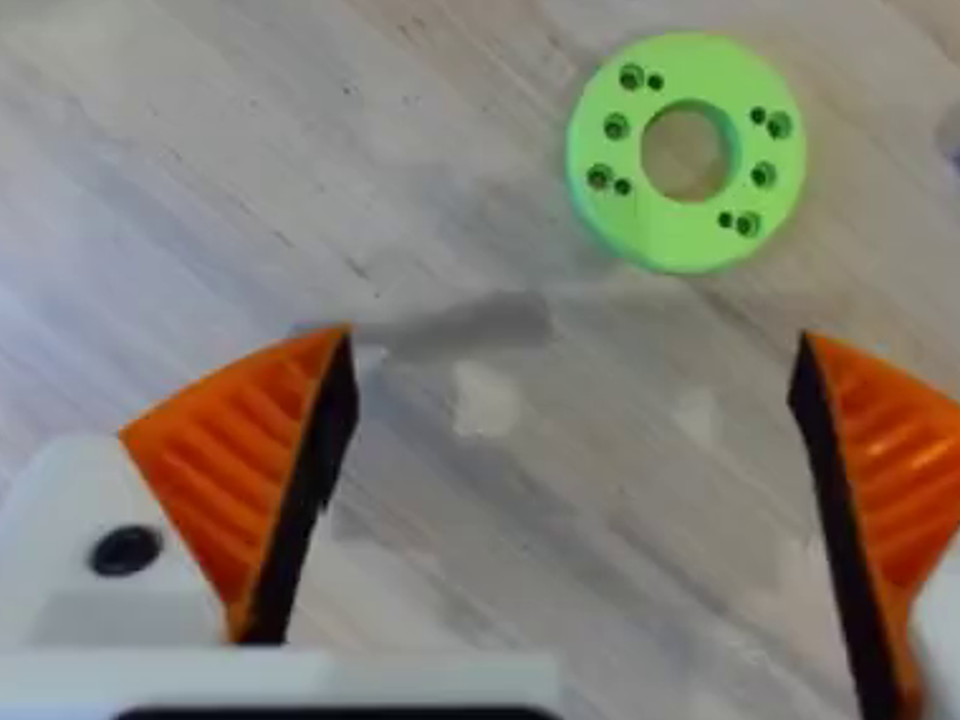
In the real world, how wide is the green disc at (688, 152)?
8.7 centimetres
